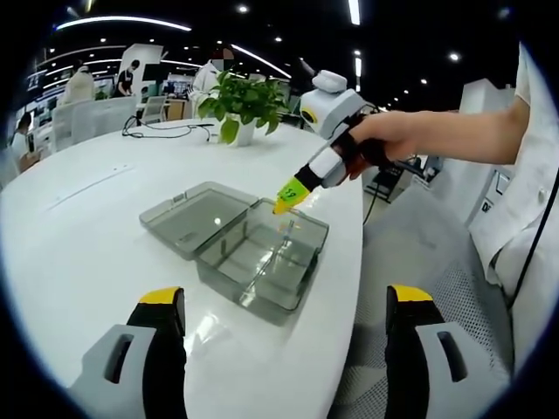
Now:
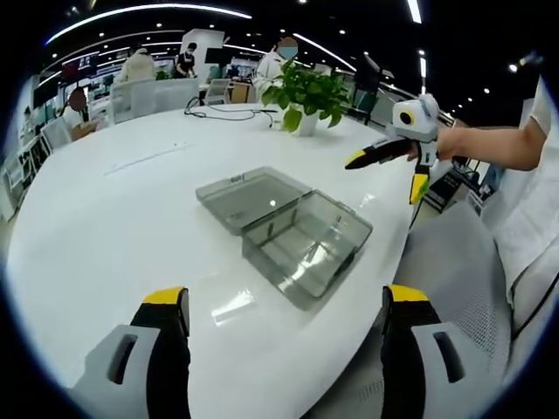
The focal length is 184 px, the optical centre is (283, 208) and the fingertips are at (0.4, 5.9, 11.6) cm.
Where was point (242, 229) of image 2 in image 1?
[194, 252]
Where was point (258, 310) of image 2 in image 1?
[230, 333]
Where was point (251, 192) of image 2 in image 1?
[196, 210]
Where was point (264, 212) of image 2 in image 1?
[214, 230]
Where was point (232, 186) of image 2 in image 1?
[176, 206]
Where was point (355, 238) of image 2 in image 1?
[312, 241]
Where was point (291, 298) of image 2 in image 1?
[262, 315]
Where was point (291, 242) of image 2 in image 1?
[247, 256]
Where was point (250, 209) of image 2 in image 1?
[199, 229]
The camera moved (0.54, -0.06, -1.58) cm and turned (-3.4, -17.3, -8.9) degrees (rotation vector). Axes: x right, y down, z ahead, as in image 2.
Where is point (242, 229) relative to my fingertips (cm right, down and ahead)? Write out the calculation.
Match in image 1: (194, 252)
Lens distortion: too large to triangulate
Depth by eye ≈ 21.1 cm
Right of the camera = (x - centre x) * depth / focal length = (242 - 283) * 21.1 / 184 = -4.7 cm
Down from the camera = (y - centre y) * depth / focal length = (229 - 208) * 21.1 / 184 = 2.4 cm
From the fingertips = (right, down, depth) - fingertips = (-4.7, 2.4, 21.1) - (0.4, 5.9, 11.6) = (-5.1, -3.5, 9.5) cm
Would the fingertips close on that exact spot? no
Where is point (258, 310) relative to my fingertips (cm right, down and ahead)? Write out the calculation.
Match in image 1: (230, 333)
Lens distortion: too large to triangulate
Depth by eye ≈ 17.8 cm
Right of the camera ≈ -2.7 cm
Down from the camera ≈ 11.1 cm
From the fingertips = (right, down, depth) - fingertips = (-2.7, 11.1, 17.8) - (0.4, 5.9, 11.6) = (-3.1, 5.2, 6.2) cm
Would the fingertips close on that exact spot? no
